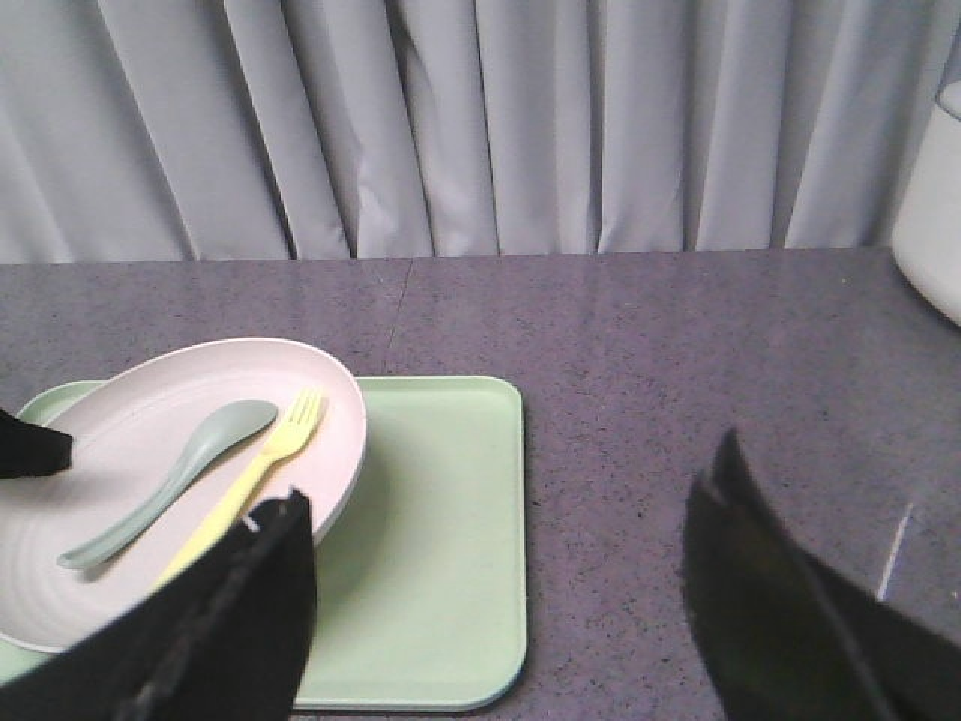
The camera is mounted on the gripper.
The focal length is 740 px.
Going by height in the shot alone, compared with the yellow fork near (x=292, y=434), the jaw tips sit lower.
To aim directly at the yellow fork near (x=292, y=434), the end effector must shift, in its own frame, down.
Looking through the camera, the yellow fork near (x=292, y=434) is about 47cm away.
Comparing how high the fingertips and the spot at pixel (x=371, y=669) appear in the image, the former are higher.
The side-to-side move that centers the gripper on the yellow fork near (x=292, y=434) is 12cm to the left.
